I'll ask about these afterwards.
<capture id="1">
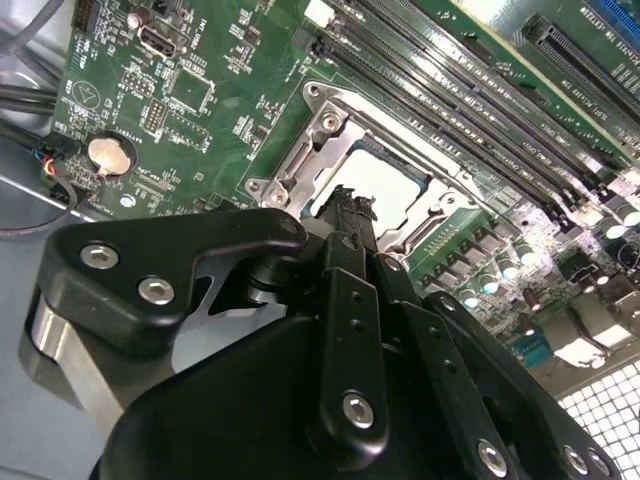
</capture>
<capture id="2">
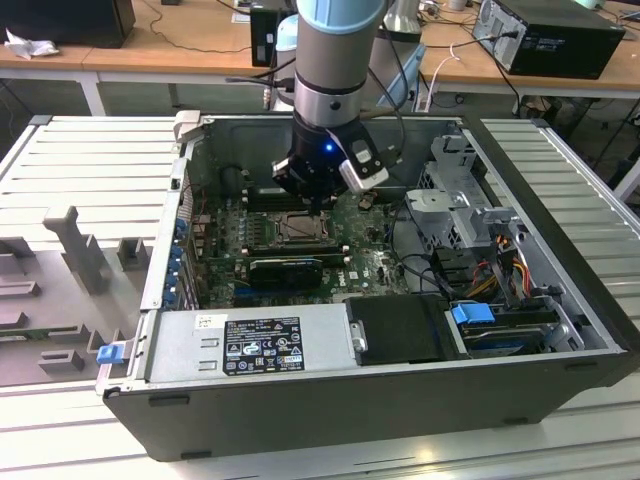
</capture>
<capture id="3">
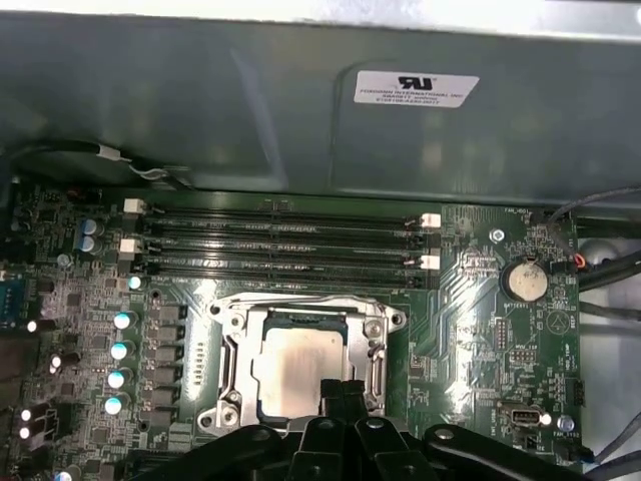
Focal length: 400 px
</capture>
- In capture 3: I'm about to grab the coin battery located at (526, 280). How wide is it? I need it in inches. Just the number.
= 0.9
